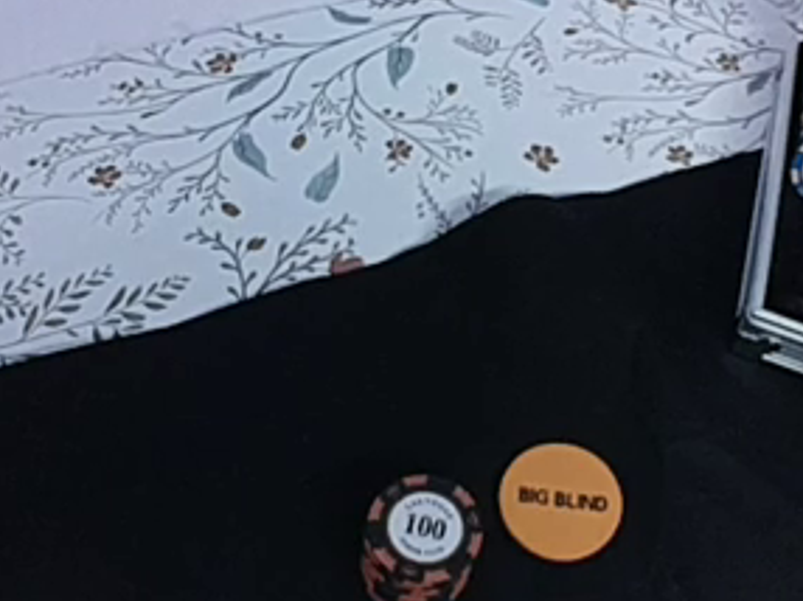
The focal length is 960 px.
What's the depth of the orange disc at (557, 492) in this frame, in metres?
The camera is 0.37 m from the orange disc at (557, 492).

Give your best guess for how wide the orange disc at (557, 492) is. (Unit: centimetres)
5 cm or so.

